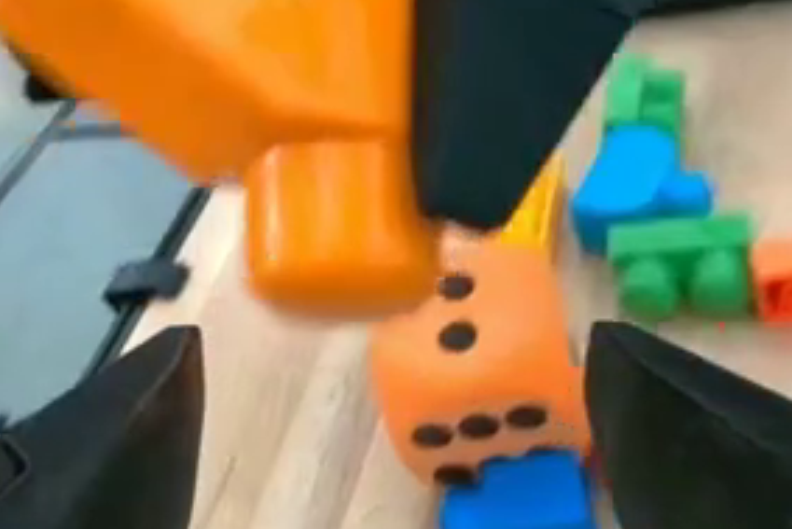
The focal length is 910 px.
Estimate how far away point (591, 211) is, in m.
0.45
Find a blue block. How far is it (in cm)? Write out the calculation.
Position in the image: (519, 519)
Opposite edges: (442, 519), (592, 503)
Size in pixels = sqrt((592 - 442)^2 + (519 - 503)^2) = 151 px
Actual size ≈ 6.0 cm
Depth = focal length * actual size / size in pixels = 910 * 6.0 / 151 = 36.2 cm
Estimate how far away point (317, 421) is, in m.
0.46
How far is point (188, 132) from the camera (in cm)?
10.8
